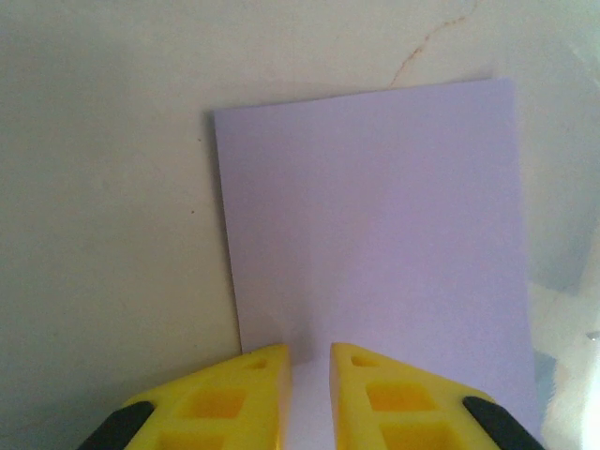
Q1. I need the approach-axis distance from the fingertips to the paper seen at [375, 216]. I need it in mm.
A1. 22 mm

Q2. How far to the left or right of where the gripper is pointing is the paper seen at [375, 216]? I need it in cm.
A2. right: 1.9 cm

